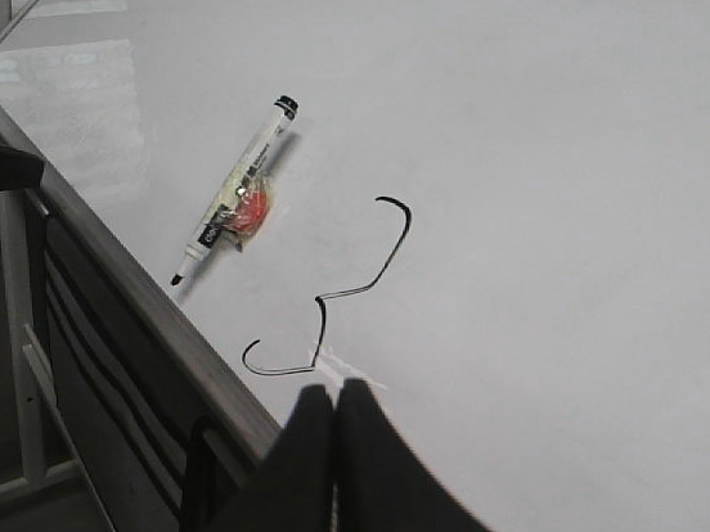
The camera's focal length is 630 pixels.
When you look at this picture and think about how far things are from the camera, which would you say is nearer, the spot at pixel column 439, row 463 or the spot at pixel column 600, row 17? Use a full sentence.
The closer one is the spot at pixel column 439, row 463.
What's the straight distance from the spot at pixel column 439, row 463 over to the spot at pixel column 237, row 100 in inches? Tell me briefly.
My estimate is 12.5 inches.
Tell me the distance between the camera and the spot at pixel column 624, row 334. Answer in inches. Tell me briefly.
I'd estimate 10.6 inches.
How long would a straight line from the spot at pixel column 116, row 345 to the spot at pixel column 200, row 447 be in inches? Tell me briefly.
About 5.9 inches, straight-line.
